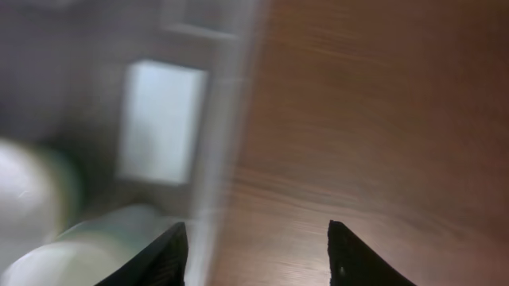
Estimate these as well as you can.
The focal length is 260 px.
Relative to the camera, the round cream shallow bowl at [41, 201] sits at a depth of ten inches.
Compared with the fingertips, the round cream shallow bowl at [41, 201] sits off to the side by nine inches left.
